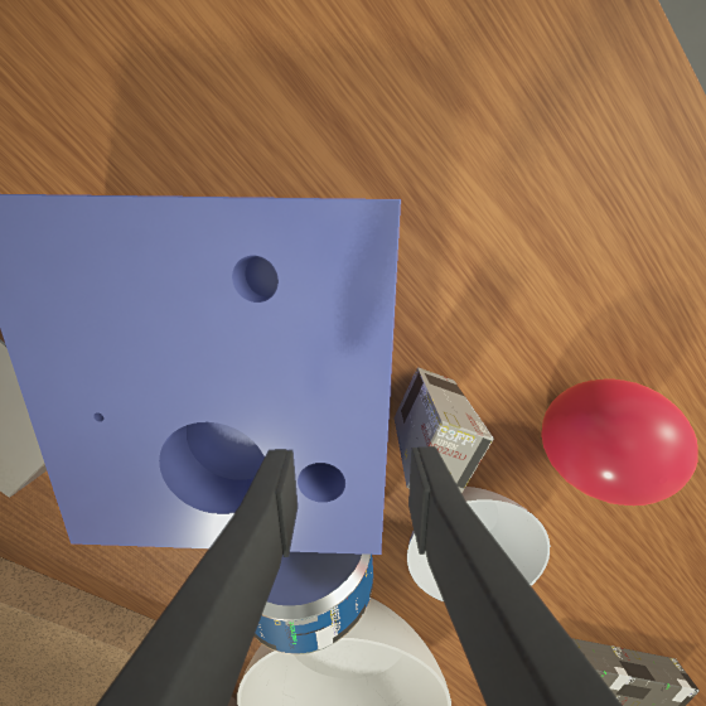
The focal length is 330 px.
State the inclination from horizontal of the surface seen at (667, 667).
90 deg.
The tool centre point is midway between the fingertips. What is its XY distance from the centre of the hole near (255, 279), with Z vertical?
2.8 inches.
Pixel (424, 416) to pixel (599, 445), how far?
3.4 inches.
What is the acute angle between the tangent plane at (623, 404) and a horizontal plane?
66 deg.
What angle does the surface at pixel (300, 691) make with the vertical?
37 deg.
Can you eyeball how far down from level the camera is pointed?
72 deg.
